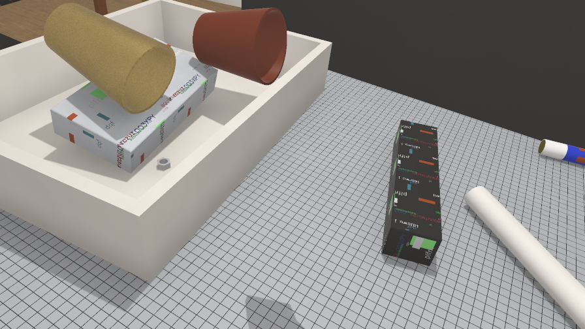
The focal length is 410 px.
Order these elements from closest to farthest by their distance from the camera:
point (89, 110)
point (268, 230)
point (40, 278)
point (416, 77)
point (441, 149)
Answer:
point (40, 278) < point (268, 230) < point (89, 110) < point (441, 149) < point (416, 77)

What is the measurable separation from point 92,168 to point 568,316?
0.47 metres

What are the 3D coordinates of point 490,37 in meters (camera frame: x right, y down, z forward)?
(0.372, -0.238, 0.769)

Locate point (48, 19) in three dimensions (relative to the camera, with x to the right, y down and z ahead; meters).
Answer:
(-0.239, -0.142, 0.402)

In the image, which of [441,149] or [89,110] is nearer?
[89,110]

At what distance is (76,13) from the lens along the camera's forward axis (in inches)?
15.88

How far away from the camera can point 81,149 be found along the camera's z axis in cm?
44.9

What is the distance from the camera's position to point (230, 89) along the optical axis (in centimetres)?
59.2

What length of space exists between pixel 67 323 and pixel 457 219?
14.33 inches

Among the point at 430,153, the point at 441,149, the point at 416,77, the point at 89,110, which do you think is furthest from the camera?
the point at 416,77

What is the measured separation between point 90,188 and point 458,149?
0.44 m

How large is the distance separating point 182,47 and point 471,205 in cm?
50.7

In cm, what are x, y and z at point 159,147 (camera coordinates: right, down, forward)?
(-15.1, -1.9, 46.6)

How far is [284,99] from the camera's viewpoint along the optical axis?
0.48 metres

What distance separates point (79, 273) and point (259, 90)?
0.35 meters

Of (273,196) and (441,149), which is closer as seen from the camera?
(273,196)

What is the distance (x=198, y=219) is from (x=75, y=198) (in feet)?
0.34

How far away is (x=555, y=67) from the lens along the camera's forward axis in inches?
29.15

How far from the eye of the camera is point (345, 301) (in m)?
0.34

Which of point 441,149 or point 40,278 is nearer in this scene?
point 40,278

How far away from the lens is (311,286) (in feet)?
1.13

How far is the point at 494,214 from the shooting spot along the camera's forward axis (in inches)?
16.03

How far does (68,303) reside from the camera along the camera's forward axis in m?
0.31
